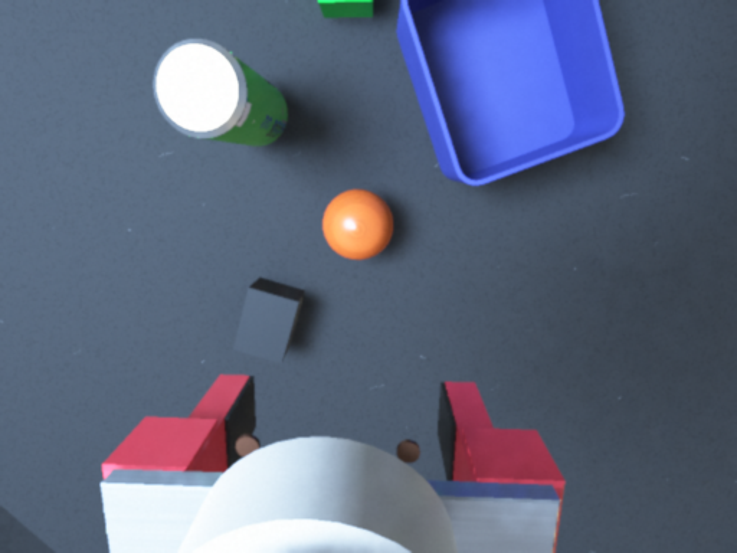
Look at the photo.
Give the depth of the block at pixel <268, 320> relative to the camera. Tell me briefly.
The camera is separated from the block at pixel <268, 320> by 39.5 cm.
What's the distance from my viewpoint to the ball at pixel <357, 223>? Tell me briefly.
Along the camera's viewing axis, the ball at pixel <357, 223> is 35.6 cm out.
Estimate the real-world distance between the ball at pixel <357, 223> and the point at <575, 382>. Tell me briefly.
The distance from the ball at pixel <357, 223> to the point at <575, 382> is 26.1 cm.
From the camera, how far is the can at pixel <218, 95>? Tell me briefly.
The range from the camera to the can at pixel <218, 95> is 26.3 cm.
